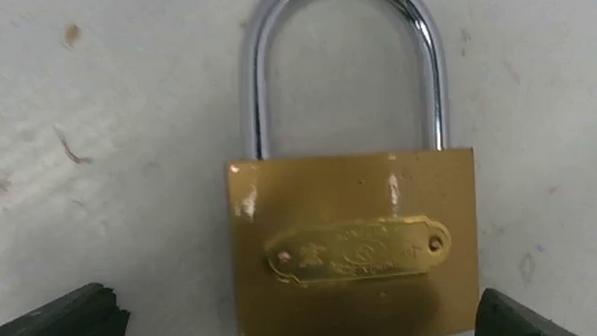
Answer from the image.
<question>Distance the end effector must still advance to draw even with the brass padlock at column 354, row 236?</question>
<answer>~0.5 inches</answer>
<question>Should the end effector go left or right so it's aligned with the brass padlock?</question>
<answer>Right</answer>
